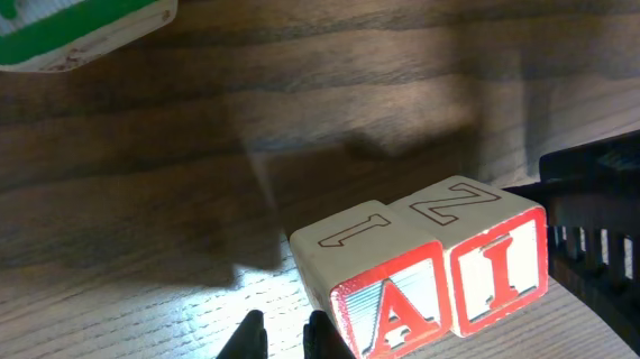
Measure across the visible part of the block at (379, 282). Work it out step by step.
Physical size: about 4.0 cm
Edges: (348, 209), (409, 351)
Size in pixels = sqrt((409 - 348)^2 + (351 - 209)^2) = 155 px
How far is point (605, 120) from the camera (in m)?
0.128
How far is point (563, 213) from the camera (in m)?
0.089
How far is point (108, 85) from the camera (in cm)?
8.1
